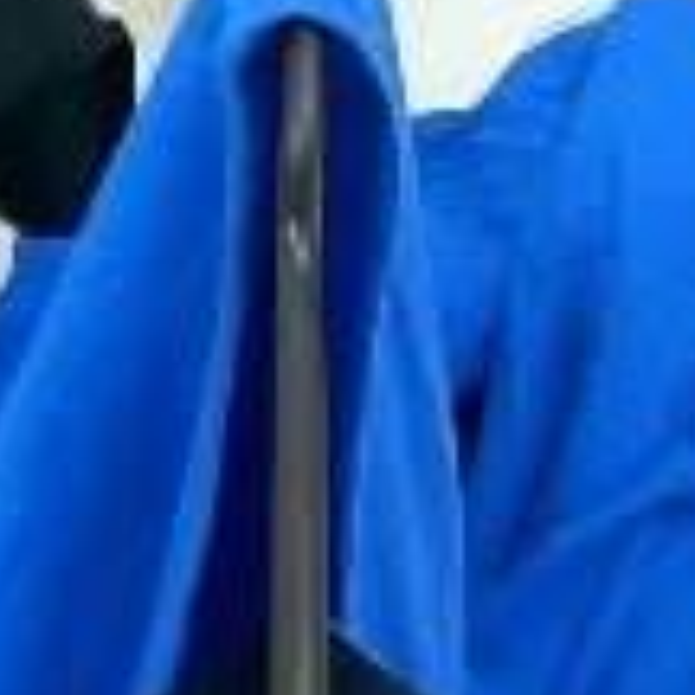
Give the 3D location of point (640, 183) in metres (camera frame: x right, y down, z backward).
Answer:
(0.092, -0.051, -0.474)

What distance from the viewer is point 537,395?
470 mm

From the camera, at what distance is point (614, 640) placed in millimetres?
424

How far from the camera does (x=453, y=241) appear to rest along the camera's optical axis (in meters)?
0.497

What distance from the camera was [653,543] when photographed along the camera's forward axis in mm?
436

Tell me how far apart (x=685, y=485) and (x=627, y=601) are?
3.8 cm

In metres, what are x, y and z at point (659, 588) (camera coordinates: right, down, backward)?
(0.091, 0.071, -0.431)

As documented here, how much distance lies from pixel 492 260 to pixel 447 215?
0.025 m

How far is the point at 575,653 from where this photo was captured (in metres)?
0.424

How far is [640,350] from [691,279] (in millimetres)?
28

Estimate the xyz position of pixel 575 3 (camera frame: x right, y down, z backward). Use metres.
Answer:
(0.101, -0.151, -0.677)

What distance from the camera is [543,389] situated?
0.470m

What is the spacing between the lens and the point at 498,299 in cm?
48.6

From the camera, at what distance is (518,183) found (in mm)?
499

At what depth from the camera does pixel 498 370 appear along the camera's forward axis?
477 millimetres
